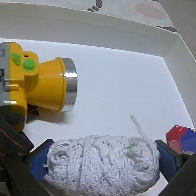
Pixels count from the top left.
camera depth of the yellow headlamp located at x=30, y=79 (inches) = 6
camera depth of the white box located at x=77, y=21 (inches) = 9
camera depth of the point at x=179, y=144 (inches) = 8
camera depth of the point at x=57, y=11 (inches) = 9
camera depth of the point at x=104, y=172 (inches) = 4
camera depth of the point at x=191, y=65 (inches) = 11
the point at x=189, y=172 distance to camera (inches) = 3
